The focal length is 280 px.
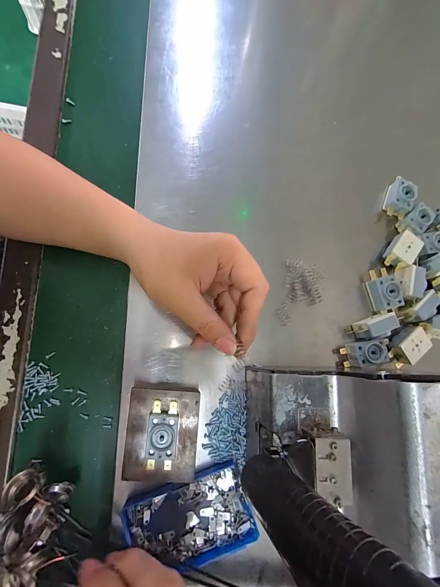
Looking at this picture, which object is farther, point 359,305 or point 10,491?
point 359,305

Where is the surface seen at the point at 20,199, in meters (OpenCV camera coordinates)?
(-0.186, -0.086, 0.251)

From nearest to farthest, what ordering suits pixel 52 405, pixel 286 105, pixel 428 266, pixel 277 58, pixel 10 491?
pixel 10 491 < pixel 52 405 < pixel 428 266 < pixel 277 58 < pixel 286 105

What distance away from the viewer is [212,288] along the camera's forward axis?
24.3 cm

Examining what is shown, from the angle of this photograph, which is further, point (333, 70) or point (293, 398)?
point (333, 70)

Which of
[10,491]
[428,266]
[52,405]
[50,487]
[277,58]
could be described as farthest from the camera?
[277,58]

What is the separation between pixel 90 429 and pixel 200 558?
158mm

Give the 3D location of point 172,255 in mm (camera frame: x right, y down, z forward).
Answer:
(-37, -28, 213)

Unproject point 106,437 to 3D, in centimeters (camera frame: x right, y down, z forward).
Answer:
(-11.8, 14.9, 26.8)

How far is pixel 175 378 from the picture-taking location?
10.83 inches

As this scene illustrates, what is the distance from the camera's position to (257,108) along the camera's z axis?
1020 millimetres

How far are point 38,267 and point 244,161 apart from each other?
1166 millimetres

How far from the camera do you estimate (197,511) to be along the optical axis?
24.8 centimetres

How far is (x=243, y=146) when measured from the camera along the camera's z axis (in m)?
1.21

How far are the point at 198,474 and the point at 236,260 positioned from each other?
0.21 meters

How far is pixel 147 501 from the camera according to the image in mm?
241

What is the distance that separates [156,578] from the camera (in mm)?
134

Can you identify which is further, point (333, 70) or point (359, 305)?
point (333, 70)

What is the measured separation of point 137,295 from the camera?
289 millimetres

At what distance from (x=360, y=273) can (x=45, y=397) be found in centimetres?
38.7

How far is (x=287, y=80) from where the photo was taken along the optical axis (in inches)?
37.56

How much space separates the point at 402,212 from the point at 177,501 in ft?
1.38

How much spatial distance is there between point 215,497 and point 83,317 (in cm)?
22.9
